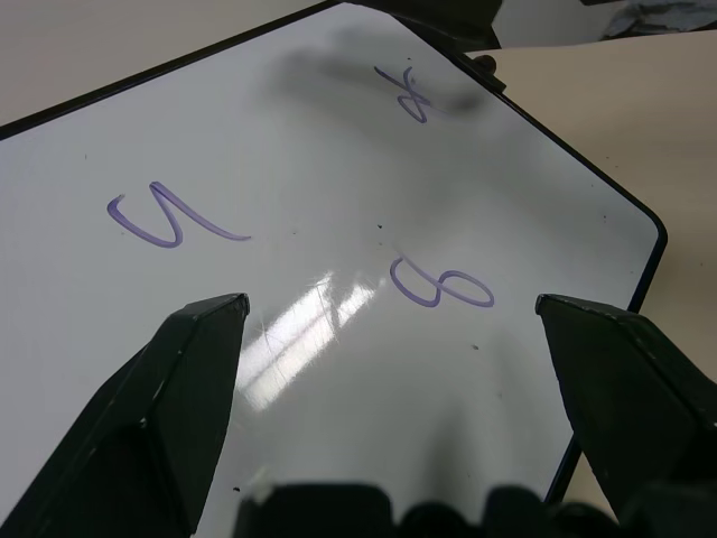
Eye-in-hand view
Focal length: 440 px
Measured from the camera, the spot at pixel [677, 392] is 6 cm away.
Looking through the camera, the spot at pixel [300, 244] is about 15 cm away.
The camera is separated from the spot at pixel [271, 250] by 15 cm.
